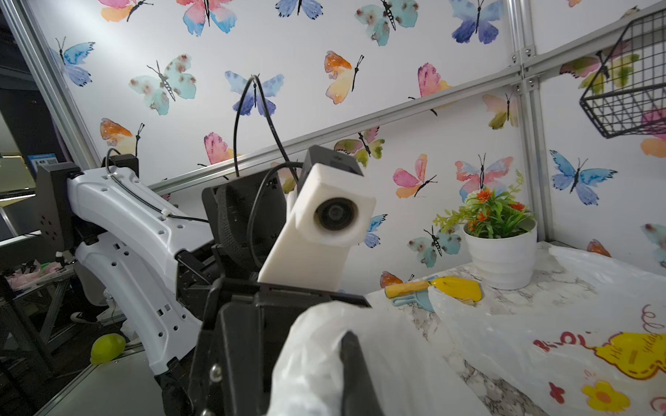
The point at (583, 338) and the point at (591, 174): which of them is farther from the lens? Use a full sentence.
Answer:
In this photo, of the point at (583, 338) and the point at (591, 174), the more distant one is the point at (591, 174).
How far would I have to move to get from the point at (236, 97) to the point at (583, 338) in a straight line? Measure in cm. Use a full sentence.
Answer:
From the point at (236, 97) to the point at (583, 338) it is 74.3 cm.
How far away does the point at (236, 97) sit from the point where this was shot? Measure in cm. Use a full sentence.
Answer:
Measured from the camera, the point at (236, 97) is 60.4 cm away.
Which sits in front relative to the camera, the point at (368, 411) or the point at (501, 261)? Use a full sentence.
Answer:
Between the point at (501, 261) and the point at (368, 411), the nearer to the camera turns out to be the point at (368, 411).
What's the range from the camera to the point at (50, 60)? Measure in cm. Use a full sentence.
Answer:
The point at (50, 60) appears at a camera distance of 54.2 cm.
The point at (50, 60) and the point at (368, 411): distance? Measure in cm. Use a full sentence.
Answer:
The distance from the point at (50, 60) to the point at (368, 411) is 87.2 cm.
